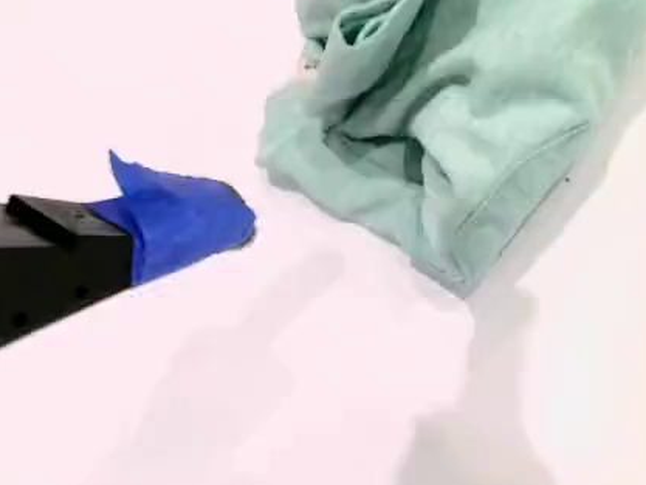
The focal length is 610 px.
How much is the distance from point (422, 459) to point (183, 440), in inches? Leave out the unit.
3.6

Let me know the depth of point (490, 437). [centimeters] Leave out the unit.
14.9

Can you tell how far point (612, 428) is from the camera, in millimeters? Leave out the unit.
134

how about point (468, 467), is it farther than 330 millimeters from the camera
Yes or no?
no

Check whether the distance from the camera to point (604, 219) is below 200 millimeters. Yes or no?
yes

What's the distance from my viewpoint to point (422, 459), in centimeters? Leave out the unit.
15.8

